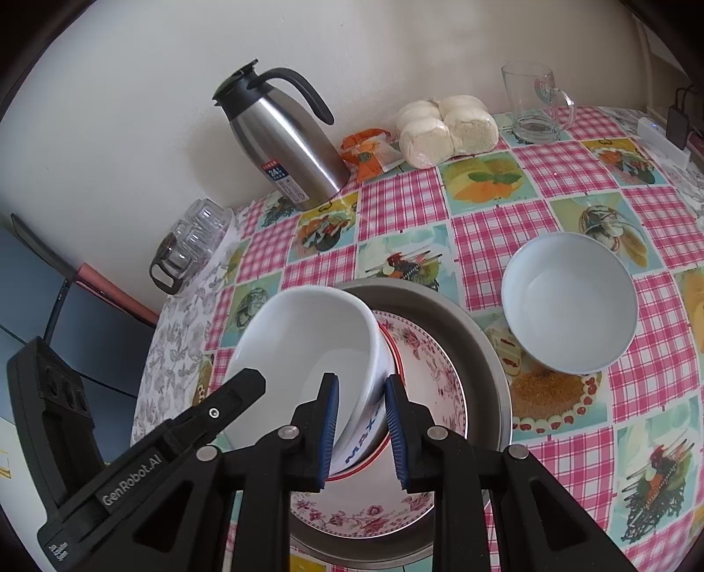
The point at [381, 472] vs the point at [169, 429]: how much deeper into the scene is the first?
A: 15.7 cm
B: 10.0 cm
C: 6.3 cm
B

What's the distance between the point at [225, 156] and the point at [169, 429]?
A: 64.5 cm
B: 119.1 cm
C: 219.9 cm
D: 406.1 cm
A

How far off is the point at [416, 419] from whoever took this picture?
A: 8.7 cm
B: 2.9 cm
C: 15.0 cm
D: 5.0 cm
A

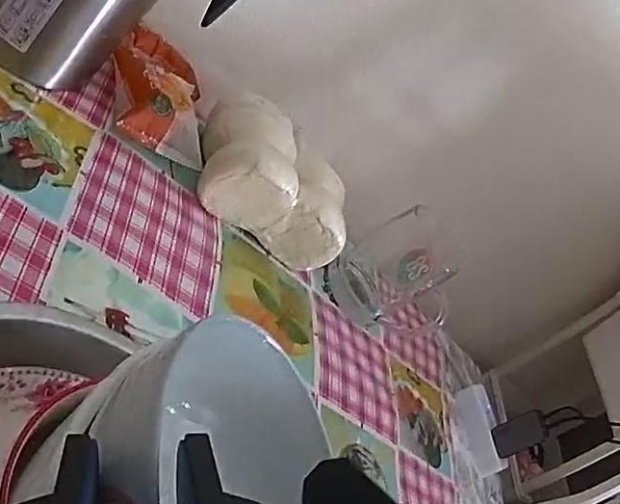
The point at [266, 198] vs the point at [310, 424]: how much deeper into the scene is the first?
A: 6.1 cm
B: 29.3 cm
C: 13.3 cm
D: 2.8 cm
B

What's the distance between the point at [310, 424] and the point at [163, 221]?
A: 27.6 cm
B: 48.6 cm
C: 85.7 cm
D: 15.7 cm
A

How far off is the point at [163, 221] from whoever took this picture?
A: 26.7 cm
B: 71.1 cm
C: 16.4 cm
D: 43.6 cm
D

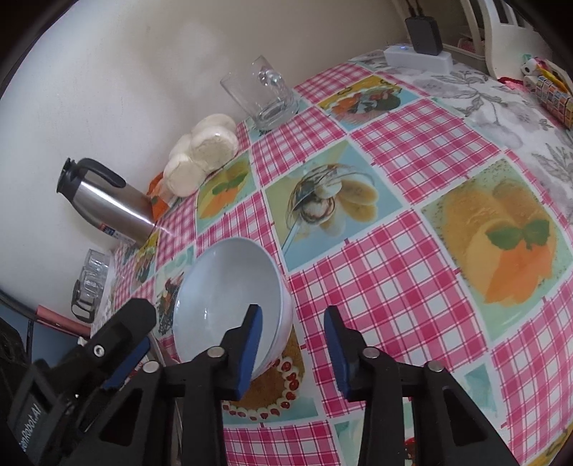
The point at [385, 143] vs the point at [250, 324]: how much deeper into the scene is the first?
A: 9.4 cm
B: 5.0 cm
A

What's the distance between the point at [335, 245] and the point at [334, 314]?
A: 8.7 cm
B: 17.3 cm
A

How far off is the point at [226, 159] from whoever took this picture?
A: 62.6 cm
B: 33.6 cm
B

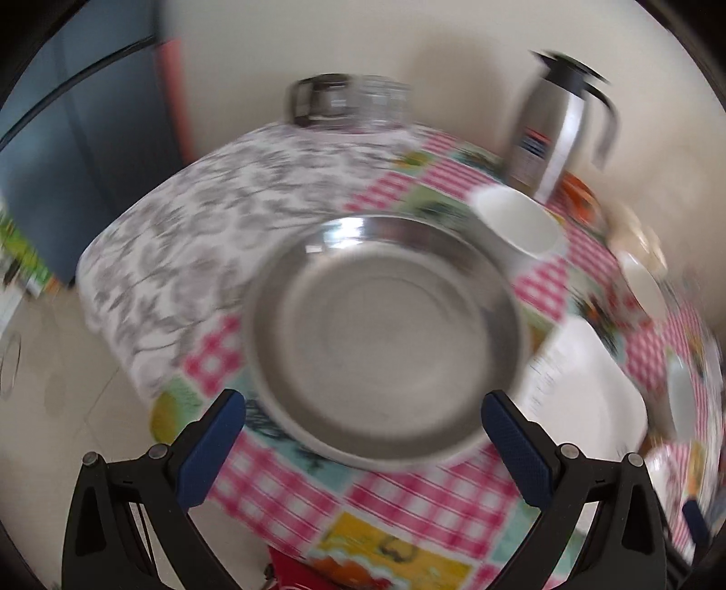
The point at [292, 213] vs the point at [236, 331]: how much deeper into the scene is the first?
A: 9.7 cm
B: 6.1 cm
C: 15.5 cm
A

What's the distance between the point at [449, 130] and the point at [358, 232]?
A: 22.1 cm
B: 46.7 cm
B

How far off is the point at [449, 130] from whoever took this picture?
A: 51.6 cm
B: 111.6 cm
A

